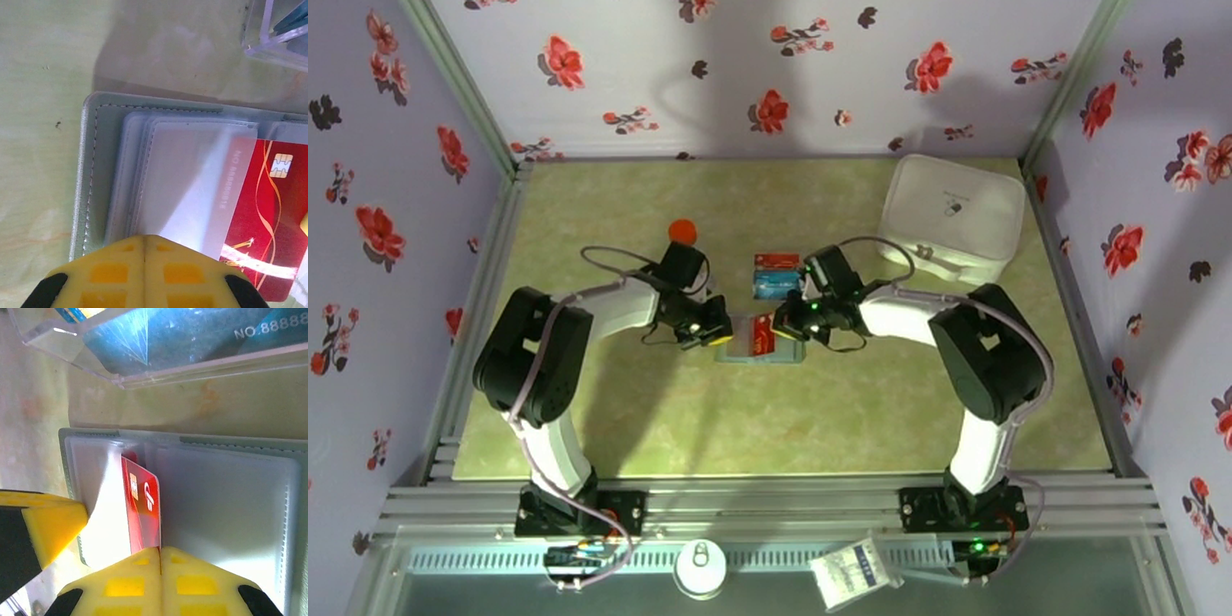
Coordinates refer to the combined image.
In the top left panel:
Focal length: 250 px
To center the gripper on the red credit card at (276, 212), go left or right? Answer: Right, that's it.
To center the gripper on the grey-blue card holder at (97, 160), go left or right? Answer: Left, that's it.
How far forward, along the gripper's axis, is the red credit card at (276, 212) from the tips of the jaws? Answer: Roughly 2.1 cm ahead of the tips.
